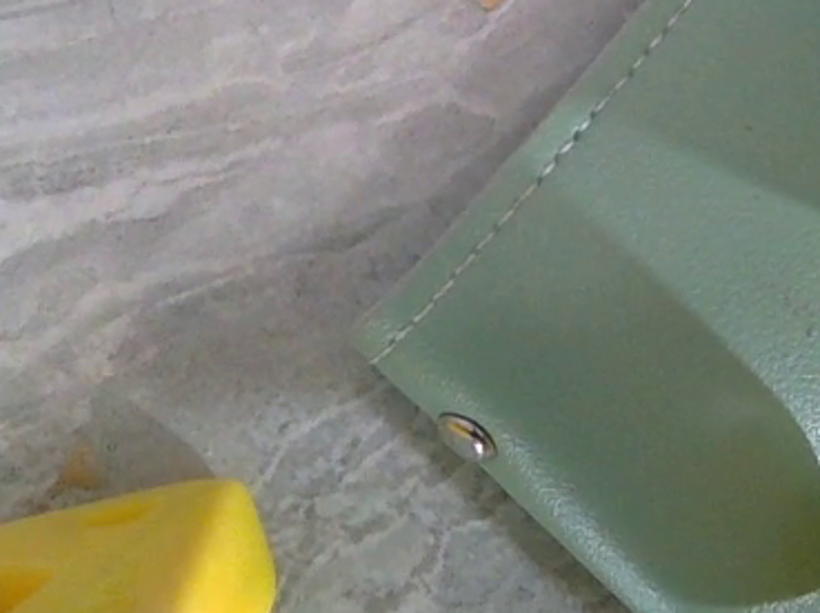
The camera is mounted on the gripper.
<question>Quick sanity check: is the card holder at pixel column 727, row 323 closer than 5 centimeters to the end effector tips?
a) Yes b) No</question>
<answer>a</answer>
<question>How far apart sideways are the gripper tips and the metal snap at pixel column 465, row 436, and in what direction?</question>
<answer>Left: 0.6 centimeters.</answer>
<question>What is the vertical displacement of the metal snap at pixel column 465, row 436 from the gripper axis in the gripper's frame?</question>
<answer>Up: 1.0 centimeters.</answer>
